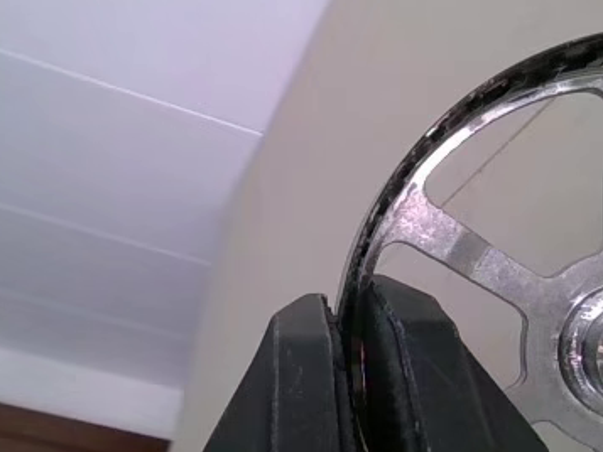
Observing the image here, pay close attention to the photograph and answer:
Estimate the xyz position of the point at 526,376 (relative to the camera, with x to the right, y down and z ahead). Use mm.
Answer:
(32, 21, 94)

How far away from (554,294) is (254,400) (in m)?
0.048

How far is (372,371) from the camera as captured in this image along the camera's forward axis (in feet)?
0.264

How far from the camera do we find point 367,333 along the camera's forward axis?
0.083m

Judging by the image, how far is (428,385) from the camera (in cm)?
6.8

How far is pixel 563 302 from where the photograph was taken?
9.3cm

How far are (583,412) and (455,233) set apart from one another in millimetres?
31

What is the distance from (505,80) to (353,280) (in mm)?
33

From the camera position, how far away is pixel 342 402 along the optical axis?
0.069m

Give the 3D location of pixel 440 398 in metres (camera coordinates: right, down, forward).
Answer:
(0.014, 0.017, 0.067)

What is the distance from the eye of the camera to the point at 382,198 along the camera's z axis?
8.9cm

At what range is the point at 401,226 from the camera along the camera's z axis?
90 mm

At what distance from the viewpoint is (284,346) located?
0.074 metres

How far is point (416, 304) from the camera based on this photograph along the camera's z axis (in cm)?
8.1

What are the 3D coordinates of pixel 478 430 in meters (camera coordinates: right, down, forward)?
(0.017, 0.020, 0.064)
